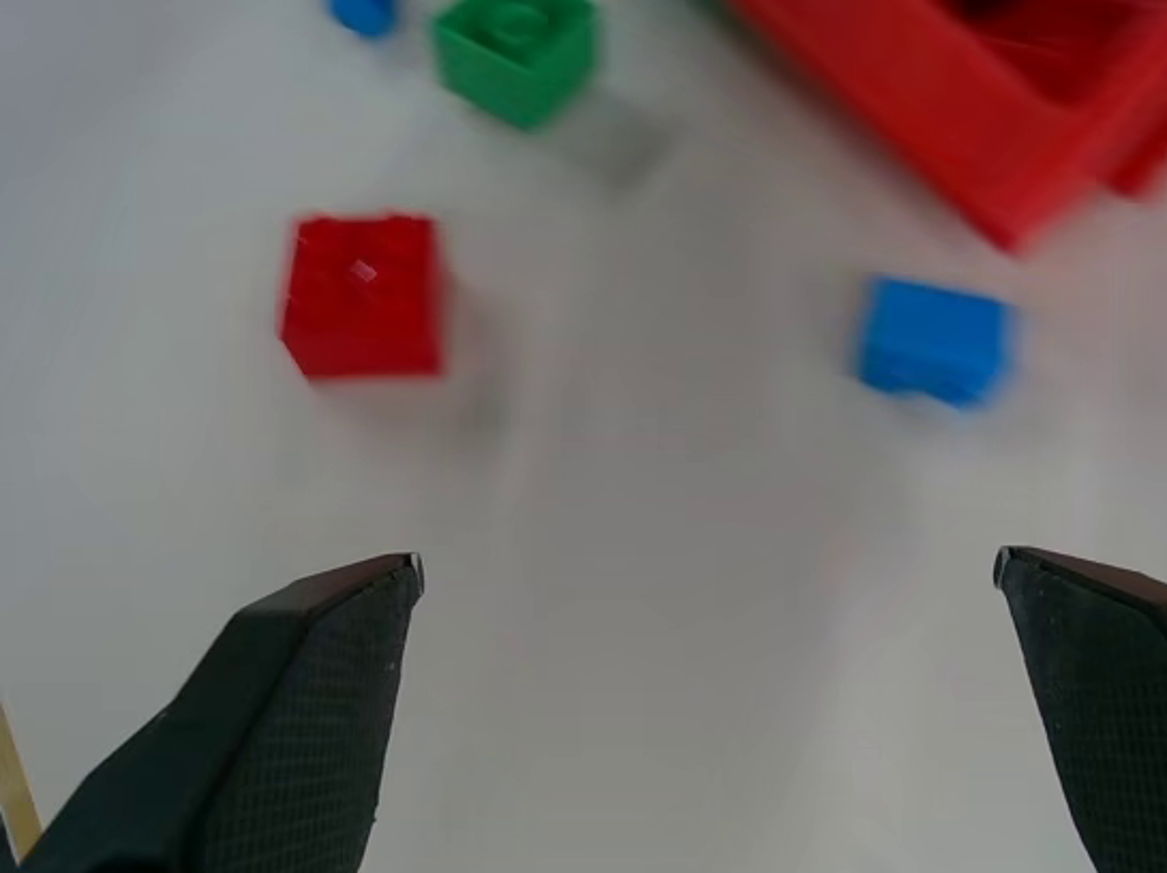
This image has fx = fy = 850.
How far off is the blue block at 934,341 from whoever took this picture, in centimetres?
roughly 20.2 cm

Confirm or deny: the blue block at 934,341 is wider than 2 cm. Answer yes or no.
yes

